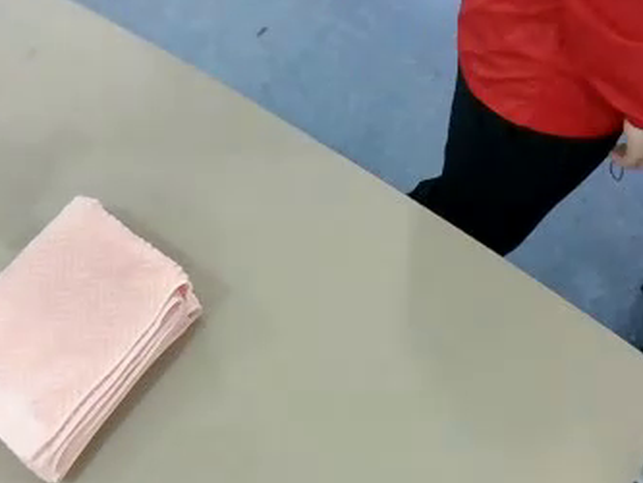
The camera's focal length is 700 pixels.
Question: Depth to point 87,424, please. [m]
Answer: About 0.655 metres from the camera.

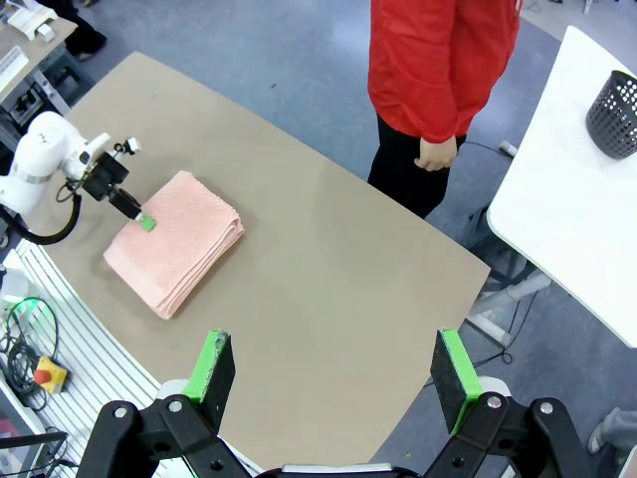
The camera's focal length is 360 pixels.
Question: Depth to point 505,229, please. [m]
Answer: About 0.751 metres from the camera.

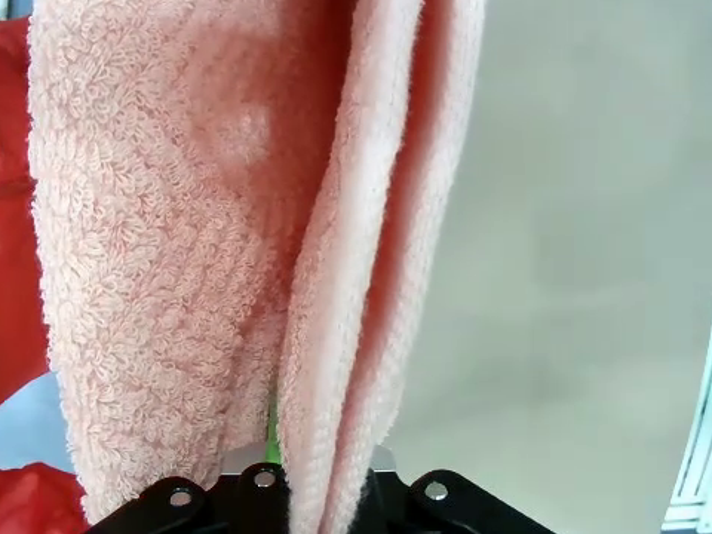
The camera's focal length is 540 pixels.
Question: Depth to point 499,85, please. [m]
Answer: About 0.455 metres from the camera.

